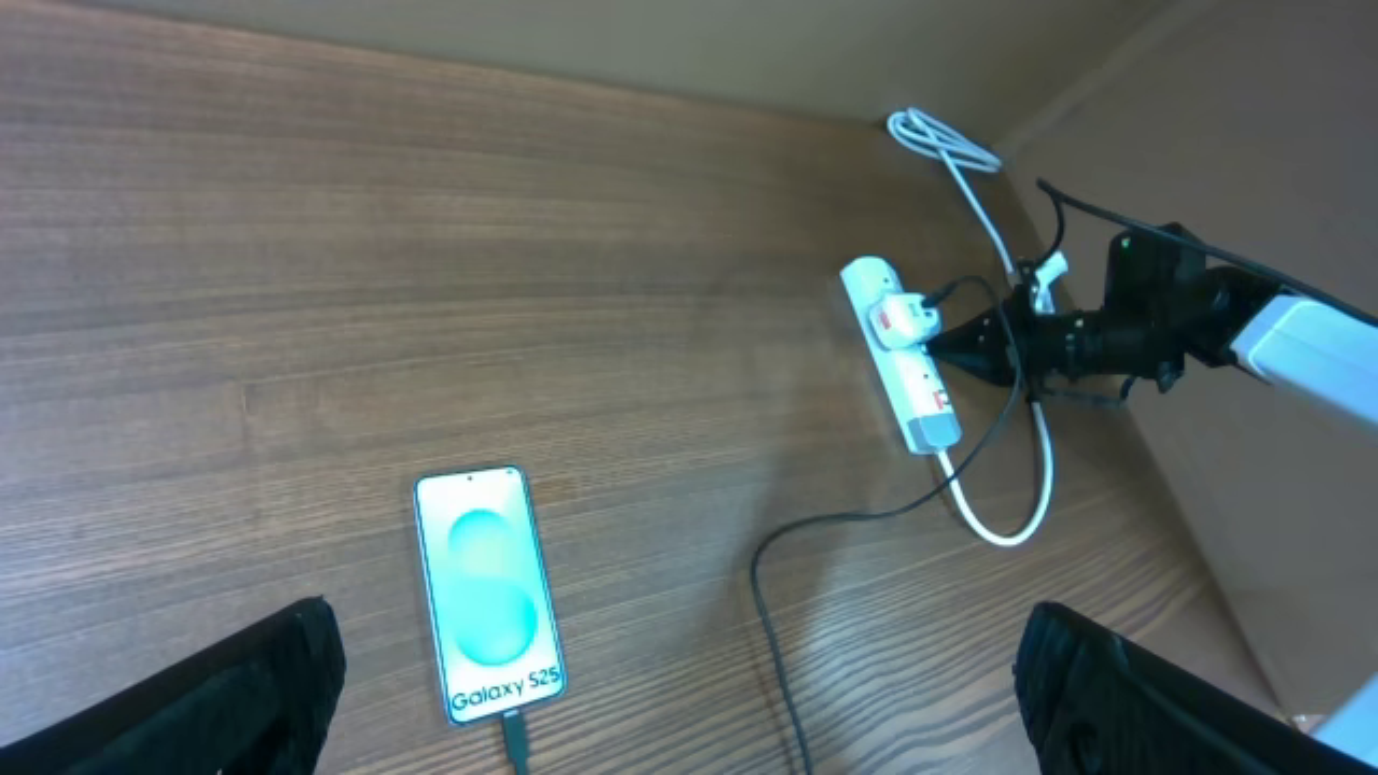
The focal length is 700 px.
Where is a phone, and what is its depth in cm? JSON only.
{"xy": [500, 657], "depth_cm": 41.0}
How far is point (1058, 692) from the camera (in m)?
0.09
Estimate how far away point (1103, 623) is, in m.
0.70
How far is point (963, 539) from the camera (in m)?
0.65
